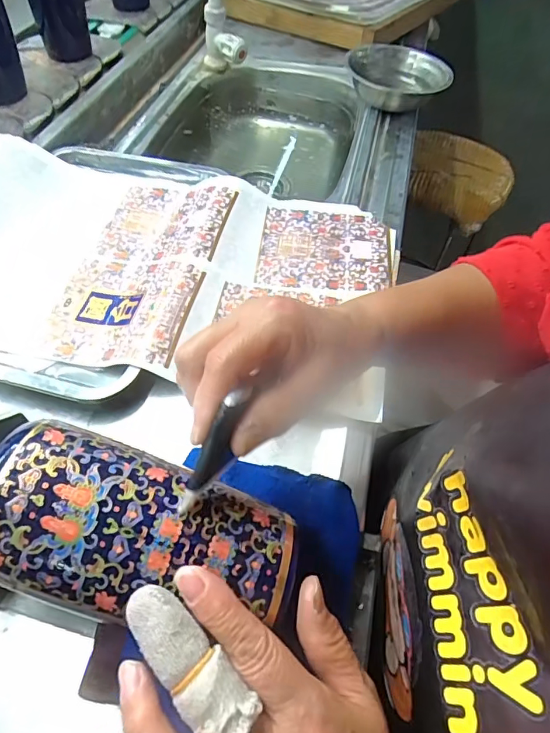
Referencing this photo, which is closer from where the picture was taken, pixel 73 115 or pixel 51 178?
pixel 51 178

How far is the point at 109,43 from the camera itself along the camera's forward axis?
804 millimetres

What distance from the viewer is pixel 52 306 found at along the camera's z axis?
456mm

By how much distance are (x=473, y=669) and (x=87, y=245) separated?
1.623 ft

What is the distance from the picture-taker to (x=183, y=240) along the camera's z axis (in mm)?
496

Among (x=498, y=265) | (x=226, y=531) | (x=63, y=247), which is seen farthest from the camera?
(x=63, y=247)

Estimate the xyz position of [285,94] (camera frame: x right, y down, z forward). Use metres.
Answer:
(0.021, -0.529, 0.876)

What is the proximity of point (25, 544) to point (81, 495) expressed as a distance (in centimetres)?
3.0

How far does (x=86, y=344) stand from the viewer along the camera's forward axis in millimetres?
434

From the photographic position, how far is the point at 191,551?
22.7 centimetres

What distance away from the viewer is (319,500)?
1.058 ft

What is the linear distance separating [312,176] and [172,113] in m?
0.257

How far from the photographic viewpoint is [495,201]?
1.050 m

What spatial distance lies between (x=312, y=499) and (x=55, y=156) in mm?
544

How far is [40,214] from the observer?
0.528 metres

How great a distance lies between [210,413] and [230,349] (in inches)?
1.25

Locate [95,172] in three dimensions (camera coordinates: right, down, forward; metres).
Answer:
(-0.237, -0.256, 0.593)

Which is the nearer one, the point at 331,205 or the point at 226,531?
the point at 226,531

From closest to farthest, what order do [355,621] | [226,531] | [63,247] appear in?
[226,531], [355,621], [63,247]

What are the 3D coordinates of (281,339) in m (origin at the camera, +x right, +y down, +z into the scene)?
(0.003, -0.014, 0.232)

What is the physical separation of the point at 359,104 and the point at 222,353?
758 millimetres

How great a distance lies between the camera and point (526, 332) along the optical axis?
328 mm

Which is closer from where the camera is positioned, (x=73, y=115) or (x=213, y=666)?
(x=213, y=666)
